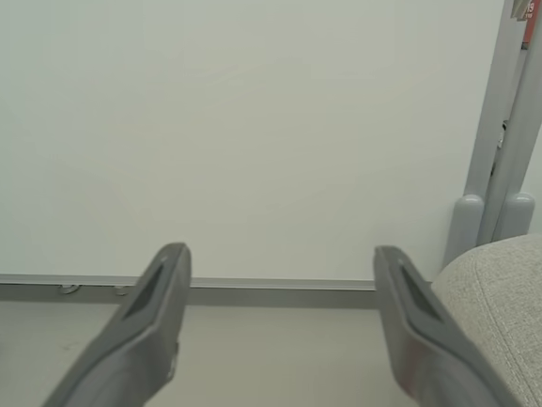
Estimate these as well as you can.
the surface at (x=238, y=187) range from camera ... 65.8 cm
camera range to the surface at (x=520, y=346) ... 28.7 cm
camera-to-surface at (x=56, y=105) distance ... 62.0 cm
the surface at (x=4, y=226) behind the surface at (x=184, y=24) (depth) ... 14.7 cm
